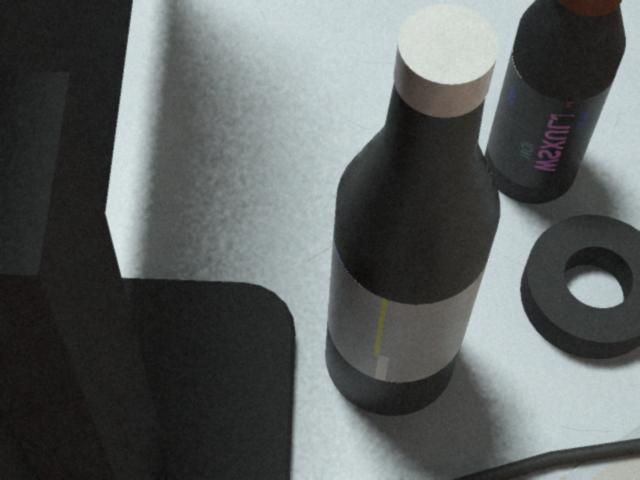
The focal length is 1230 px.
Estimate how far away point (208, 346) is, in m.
0.556
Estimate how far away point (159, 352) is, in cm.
55.4
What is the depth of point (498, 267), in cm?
59.1
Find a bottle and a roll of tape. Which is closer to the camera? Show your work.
Bottle: pixel (415, 221), depth: about 41.6 cm
Roll of tape: pixel (563, 308), depth: about 56.0 cm
Depths: 41.6 < 56.0
Closer: bottle
